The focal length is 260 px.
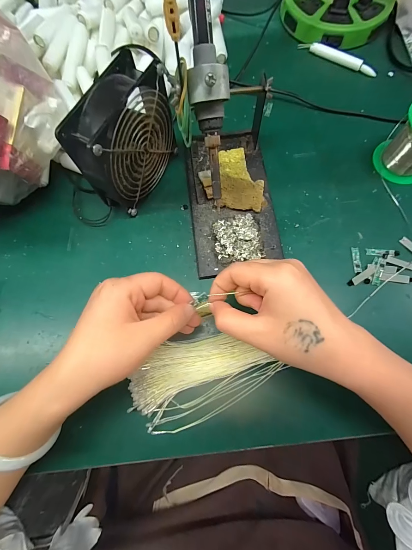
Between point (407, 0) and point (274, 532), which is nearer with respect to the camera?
point (274, 532)

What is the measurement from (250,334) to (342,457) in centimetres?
38.3

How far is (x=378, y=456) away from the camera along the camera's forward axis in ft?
1.27

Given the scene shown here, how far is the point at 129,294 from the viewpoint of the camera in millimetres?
195

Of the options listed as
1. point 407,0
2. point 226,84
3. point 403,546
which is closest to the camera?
point 226,84

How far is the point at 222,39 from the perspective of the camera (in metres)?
0.38

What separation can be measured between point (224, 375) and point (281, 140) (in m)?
0.31

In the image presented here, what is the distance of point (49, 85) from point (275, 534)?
0.51 metres

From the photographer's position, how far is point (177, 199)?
331mm

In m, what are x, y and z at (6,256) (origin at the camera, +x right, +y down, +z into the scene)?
(-0.246, -0.023, 0.317)

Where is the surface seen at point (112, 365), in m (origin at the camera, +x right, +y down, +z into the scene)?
(-0.064, 0.062, 0.178)

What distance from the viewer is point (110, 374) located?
0.587 feet

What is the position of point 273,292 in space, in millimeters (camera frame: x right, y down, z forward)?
(48, 13, 182)

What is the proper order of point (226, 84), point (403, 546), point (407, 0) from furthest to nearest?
point (407, 0) > point (403, 546) > point (226, 84)

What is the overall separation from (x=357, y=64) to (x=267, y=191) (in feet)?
0.80

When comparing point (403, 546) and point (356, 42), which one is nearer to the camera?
point (403, 546)

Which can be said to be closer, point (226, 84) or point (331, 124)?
point (226, 84)

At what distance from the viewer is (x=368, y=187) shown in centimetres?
32.8

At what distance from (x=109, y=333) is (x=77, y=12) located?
1.424 feet

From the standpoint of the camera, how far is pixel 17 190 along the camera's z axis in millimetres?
298

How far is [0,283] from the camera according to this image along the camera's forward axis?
307mm

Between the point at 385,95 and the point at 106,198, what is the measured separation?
405 mm

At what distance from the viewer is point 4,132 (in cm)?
25.0
